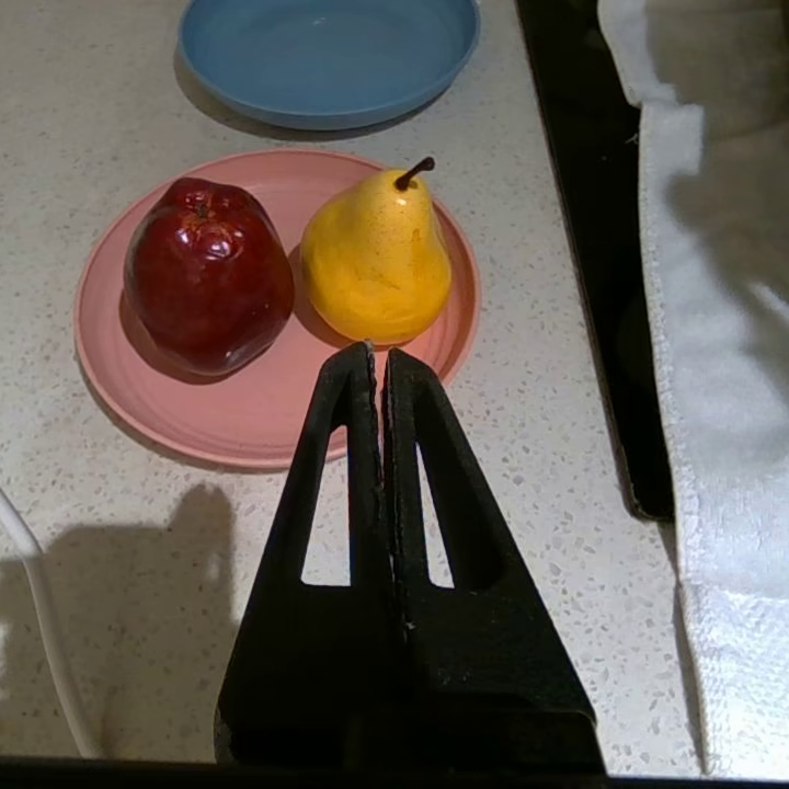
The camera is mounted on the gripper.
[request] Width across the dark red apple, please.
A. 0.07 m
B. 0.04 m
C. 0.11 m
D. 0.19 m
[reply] A
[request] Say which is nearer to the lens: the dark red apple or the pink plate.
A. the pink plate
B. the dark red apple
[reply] B
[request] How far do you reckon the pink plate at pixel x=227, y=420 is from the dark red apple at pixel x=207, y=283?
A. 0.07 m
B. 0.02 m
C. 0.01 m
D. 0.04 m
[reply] A
